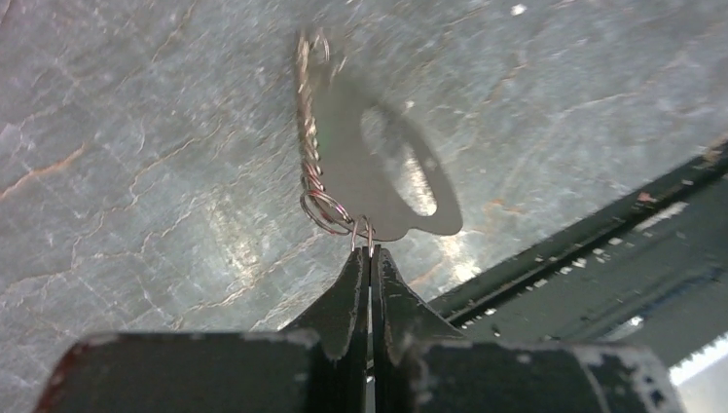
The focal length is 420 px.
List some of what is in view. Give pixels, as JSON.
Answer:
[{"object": "keyring", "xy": [343, 161]}]

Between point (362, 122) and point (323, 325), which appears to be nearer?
point (323, 325)

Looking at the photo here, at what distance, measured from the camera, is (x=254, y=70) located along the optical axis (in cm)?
25.7

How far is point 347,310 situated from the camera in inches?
3.55

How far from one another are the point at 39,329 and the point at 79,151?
109 mm

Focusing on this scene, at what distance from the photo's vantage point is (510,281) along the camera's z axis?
0.292 m

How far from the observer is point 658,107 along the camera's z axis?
0.295m

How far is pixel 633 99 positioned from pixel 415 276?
200 millimetres

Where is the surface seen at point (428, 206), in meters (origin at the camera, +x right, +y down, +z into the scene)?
(0.043, 0.000, 0.278)

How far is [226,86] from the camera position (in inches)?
10.05

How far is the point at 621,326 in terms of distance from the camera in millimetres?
301

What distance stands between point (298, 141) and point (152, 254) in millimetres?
112

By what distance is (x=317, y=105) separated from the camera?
10.38 inches

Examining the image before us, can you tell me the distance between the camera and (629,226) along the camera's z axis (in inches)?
11.81

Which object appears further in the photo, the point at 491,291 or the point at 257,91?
the point at 491,291

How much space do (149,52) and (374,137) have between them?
0.466 ft

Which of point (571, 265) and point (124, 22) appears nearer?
point (124, 22)

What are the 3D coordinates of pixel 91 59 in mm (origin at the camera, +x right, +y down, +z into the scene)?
(-157, -84, 244)
